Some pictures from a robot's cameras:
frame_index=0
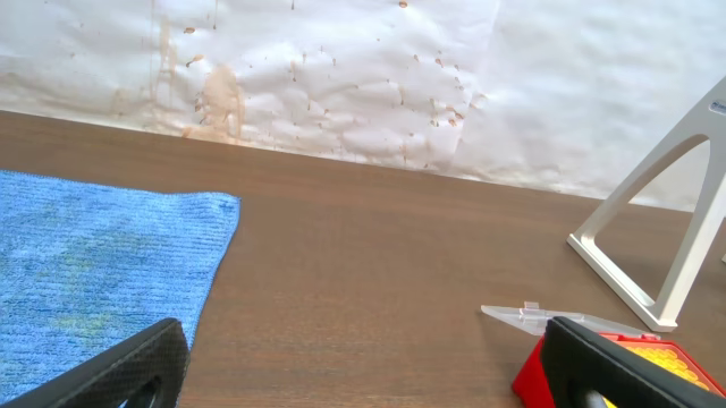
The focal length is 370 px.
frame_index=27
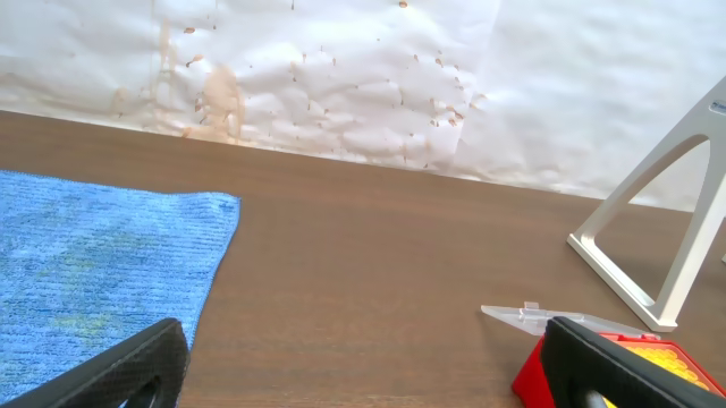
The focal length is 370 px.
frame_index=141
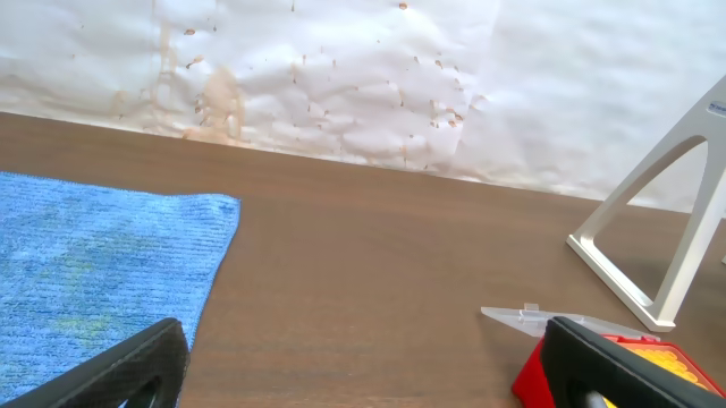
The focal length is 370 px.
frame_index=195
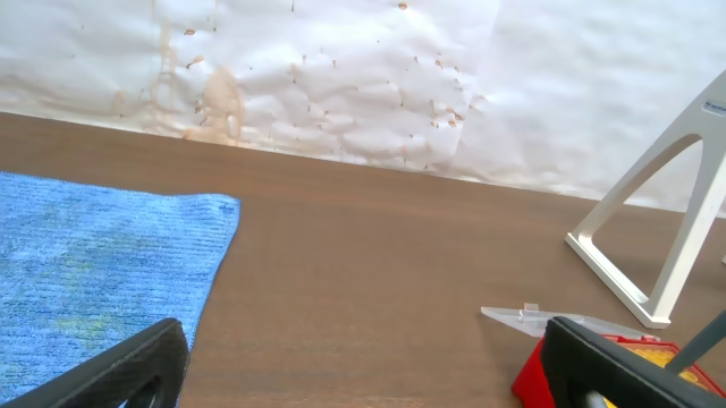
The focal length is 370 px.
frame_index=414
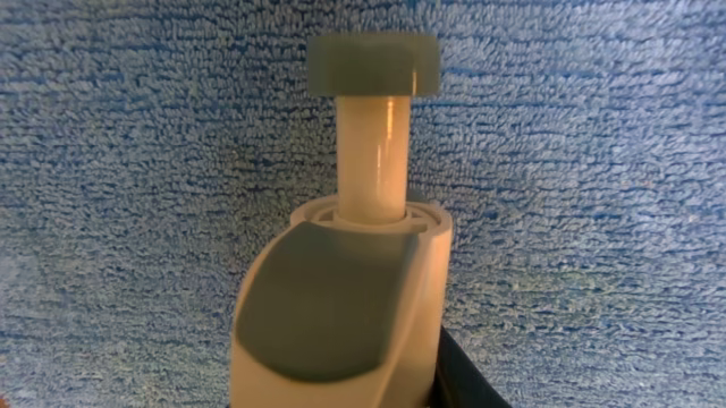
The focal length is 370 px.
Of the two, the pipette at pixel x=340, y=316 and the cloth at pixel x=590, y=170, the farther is the cloth.
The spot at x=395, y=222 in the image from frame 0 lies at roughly 48.8 centimetres from the camera.
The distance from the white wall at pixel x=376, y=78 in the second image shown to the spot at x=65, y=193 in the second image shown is 43.3 centimetres.
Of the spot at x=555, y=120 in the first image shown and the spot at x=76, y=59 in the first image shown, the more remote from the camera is the spot at x=555, y=120 in the first image shown.
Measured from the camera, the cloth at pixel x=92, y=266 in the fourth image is 31.9 centimetres away.
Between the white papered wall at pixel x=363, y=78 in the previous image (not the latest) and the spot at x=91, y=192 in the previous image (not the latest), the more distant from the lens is the white papered wall at pixel x=363, y=78 in the previous image (not the latest).
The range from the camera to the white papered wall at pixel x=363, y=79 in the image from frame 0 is 57.4 centimetres.
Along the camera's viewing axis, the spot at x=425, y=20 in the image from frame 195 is 54.3 centimetres out.
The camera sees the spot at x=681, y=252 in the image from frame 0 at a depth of 38.2 centimetres.
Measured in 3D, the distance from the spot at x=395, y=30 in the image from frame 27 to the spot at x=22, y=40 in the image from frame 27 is 52.4 centimetres.
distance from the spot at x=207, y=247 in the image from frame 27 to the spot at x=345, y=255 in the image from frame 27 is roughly 14.3 centimetres
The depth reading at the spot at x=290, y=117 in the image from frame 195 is 59.2 centimetres.
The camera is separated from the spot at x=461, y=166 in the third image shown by 65.9 centimetres.
